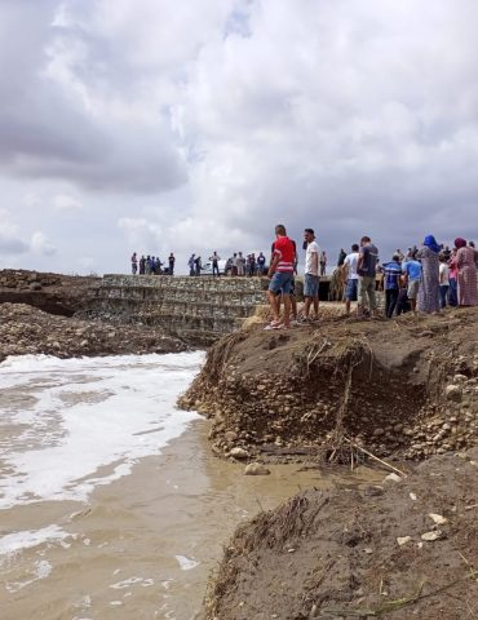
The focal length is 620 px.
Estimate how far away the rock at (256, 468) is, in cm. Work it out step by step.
Endpoints: (244, 471), (270, 471)
Actual size ≈ 25.6 cm
Size in pixels = 270 − 244 = 26 px
Depth = focal length × actual size / size in pixels = 620 × 25.6 / 26 = 610.5 cm
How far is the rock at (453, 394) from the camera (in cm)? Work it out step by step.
Endpoints: (454, 384), (454, 401)
Actual size ≈ 18.0 cm
Size in pixels = 401 − 384 = 17 px
Depth = focal length × actual size / size in pixels = 620 × 18.0 / 17 = 656.5 cm
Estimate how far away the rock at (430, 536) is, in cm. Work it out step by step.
Endpoints: (420, 537), (441, 535)
Actual size ≈ 10.1 cm
Size in pixels = √((441 − 420)² + (537 − 535)²) = 21 px
Depth = focal length × actual size / size in pixels = 620 × 10.1 / 21 = 298.2 cm
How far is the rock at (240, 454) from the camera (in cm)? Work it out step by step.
Endpoints: (230, 450), (248, 458)
Actual size ≈ 21.3 cm
Size in pixels = √((248 − 230)² + (458 − 450)²) = 20 px
Depth = focal length × actual size / size in pixels = 620 × 21.3 / 20 = 660.3 cm
